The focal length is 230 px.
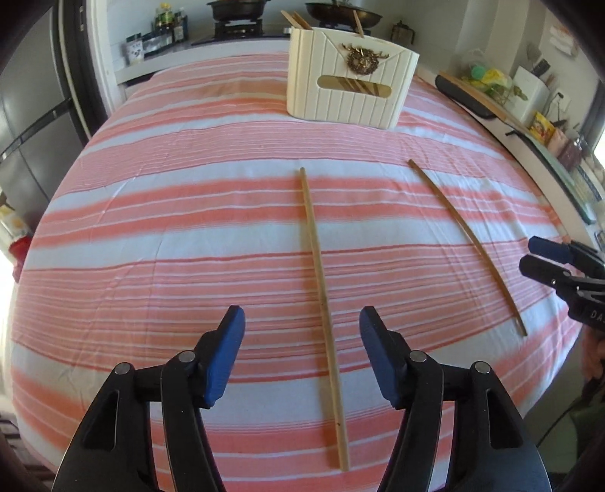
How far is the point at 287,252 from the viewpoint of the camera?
16.2 centimetres

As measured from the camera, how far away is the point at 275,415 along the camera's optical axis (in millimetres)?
104

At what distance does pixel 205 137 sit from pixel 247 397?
259 mm

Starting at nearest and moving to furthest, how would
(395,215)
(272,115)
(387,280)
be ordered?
(387,280), (395,215), (272,115)

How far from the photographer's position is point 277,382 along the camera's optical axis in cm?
11.5

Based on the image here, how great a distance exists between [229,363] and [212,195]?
14.3 cm

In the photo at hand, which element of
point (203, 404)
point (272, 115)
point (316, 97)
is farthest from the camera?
point (272, 115)

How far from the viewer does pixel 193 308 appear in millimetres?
133

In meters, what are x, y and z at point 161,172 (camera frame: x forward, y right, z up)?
(0.197, -0.141, 0.079)

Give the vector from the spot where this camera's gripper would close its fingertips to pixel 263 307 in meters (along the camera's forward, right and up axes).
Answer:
(0.008, -0.023, 0.000)

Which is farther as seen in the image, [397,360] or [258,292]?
[258,292]

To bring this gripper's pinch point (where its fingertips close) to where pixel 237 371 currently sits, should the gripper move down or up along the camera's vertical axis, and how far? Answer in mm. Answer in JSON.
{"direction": "down", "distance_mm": 33}

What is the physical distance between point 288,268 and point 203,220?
7.8cm

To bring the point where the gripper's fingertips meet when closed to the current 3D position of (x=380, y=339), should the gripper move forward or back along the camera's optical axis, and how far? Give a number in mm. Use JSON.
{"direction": "back", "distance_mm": 46}

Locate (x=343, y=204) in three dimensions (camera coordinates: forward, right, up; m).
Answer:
(0.192, 0.036, 0.038)

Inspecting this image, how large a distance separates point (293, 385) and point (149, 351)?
3.57 inches

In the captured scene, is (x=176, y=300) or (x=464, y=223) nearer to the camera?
(x=176, y=300)

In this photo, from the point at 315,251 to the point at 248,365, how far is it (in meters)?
0.088

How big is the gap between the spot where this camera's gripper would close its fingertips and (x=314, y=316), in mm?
13

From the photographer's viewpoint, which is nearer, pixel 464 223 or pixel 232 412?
pixel 232 412

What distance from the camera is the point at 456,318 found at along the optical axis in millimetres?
143

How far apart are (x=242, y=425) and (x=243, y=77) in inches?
20.67

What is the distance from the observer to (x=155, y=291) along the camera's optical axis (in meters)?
0.135

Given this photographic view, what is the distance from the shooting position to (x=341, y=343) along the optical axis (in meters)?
0.131

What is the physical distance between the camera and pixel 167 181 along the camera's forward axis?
19.1cm

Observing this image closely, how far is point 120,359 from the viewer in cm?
10.5

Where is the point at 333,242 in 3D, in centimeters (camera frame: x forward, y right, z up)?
(17.0, 2.4, 0.6)
